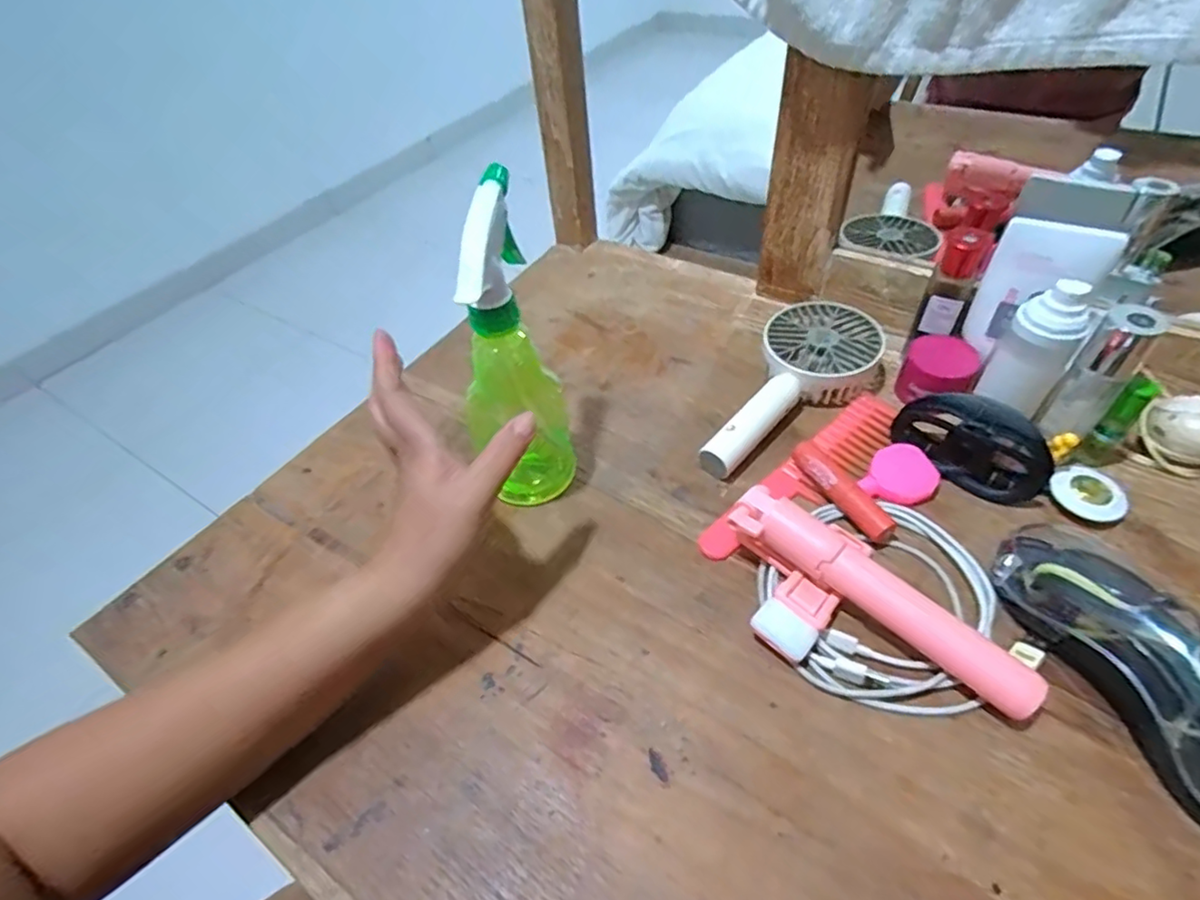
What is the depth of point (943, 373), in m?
0.457
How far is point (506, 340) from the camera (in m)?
0.368
